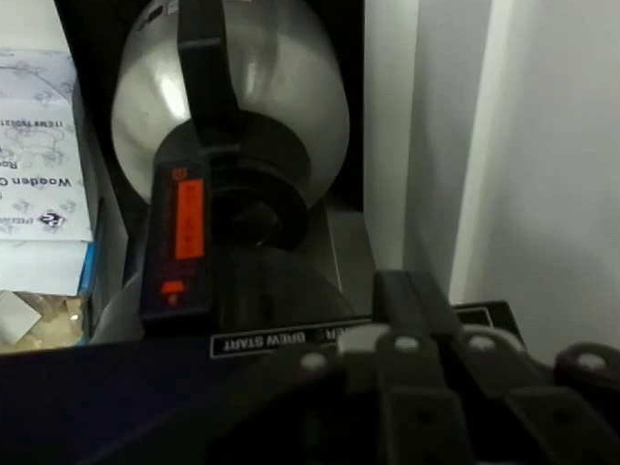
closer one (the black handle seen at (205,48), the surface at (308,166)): black handle seen at (205,48)
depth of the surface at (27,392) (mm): 206
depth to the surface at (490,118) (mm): 406
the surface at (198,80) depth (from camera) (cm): 34.5
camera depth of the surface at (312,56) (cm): 44.5
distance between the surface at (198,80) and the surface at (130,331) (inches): 6.0
